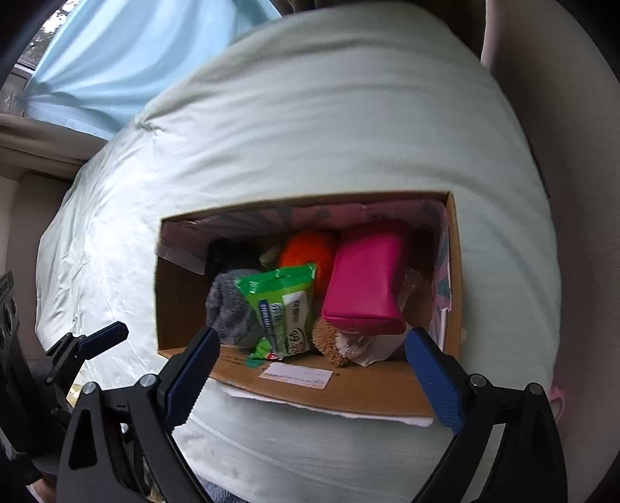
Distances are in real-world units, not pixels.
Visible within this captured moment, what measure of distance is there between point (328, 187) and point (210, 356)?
8.30 inches

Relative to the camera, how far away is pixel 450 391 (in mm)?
65

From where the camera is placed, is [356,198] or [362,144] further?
[362,144]

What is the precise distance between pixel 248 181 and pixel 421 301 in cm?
25.1

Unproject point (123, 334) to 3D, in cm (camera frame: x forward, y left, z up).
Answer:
(14.0, 14.9, -5.6)

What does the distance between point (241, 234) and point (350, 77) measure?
0.866 ft

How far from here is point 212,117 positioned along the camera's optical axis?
13.77 inches

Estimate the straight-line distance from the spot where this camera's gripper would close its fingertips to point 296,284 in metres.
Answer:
0.059

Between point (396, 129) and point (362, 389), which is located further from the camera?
point (396, 129)

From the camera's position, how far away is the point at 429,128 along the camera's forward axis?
212mm

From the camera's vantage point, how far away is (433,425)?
6.98 inches

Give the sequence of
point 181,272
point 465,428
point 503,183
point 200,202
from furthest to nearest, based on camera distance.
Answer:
point 200,202
point 181,272
point 503,183
point 465,428

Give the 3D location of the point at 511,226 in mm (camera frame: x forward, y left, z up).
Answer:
(170, -200, 37)

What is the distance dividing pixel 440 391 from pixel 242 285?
159 mm

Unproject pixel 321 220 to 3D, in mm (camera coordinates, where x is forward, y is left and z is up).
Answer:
(187, -9, 35)

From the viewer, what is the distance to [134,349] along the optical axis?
36.4 centimetres

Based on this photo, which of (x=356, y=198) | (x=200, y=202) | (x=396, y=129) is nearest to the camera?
(x=356, y=198)

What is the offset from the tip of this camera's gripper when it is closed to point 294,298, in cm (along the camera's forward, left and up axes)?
(5.3, 1.3, 1.0)

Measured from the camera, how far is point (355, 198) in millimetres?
149

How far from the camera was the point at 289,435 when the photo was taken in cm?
23.0

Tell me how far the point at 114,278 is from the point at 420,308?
0.611 meters

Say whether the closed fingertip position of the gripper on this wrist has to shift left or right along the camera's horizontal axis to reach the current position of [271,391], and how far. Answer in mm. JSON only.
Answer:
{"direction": "left", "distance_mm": 29}

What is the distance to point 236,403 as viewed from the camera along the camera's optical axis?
262mm

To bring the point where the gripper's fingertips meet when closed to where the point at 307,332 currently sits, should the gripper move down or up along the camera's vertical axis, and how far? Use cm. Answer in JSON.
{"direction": "down", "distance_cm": 2.1}

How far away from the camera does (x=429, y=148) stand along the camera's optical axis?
21.1cm

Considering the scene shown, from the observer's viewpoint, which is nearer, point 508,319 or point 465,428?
point 465,428
